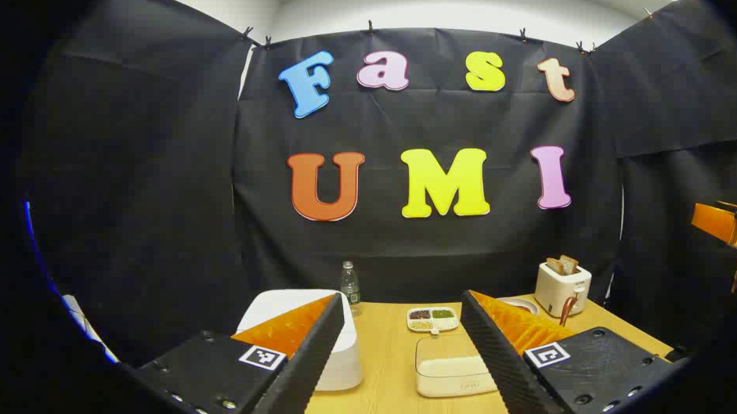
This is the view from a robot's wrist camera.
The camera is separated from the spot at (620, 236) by 612 mm.
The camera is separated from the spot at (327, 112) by 954 mm.
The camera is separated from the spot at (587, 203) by 729 mm.
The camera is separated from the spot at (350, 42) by 919 mm.
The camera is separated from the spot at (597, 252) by 669 mm.
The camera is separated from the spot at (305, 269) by 991 mm.
